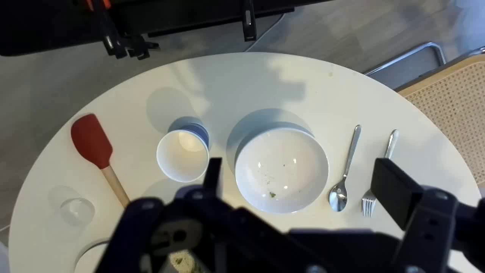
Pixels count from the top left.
(1) distance camera the glossy bowl
Solution: 0.568m or so.
(2) how wide would u say the glossy bowl is
Solution: Approximately 0.180m.
